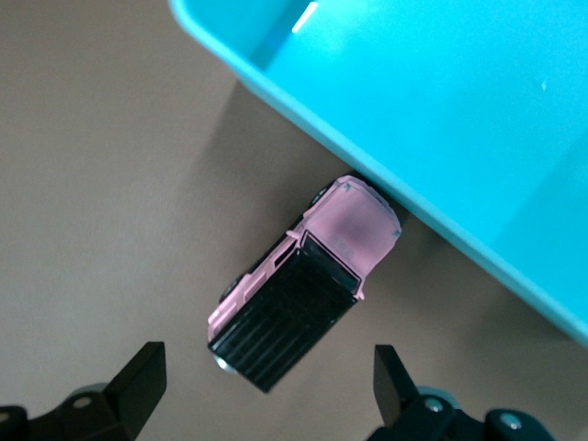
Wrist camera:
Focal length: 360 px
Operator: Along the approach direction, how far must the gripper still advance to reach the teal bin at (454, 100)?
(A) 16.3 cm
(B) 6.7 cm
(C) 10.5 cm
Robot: B
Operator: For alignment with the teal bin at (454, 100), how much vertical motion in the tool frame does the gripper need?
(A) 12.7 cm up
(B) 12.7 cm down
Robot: A
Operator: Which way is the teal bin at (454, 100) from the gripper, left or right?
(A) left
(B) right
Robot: B
